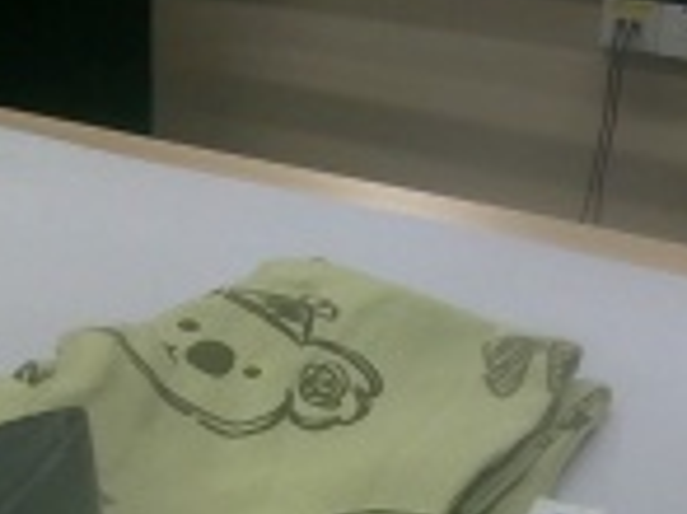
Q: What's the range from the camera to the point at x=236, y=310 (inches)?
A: 12.5
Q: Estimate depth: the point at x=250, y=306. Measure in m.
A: 0.319
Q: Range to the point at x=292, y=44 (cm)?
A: 168.8
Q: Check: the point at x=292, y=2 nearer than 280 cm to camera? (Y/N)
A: Y
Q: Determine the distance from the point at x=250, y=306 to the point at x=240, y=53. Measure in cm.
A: 146.2
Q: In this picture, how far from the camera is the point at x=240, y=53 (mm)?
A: 1735
